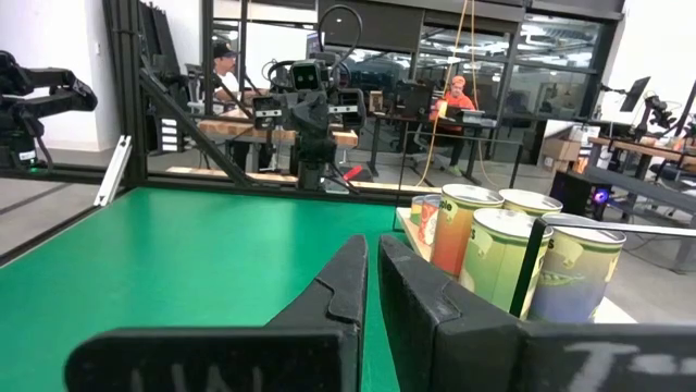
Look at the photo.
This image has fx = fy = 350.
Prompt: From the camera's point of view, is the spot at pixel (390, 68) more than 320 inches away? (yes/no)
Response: No.

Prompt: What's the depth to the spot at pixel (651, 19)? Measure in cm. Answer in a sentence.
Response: The spot at pixel (651, 19) has a depth from the camera of 368.7 centimeters.

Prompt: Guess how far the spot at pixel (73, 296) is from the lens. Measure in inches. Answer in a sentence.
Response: The distance between the lens and the spot at pixel (73, 296) is 15.4 inches.

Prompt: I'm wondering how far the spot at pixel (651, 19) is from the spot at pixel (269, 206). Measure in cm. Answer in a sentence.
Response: The real-world distance between the spot at pixel (269, 206) and the spot at pixel (651, 19) is approximately 488.1 centimeters.

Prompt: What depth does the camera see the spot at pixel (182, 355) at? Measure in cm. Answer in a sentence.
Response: The spot at pixel (182, 355) has a depth from the camera of 3.6 centimeters.

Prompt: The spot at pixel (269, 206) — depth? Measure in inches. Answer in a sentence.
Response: Relative to the camera, the spot at pixel (269, 206) sits at a depth of 27.2 inches.

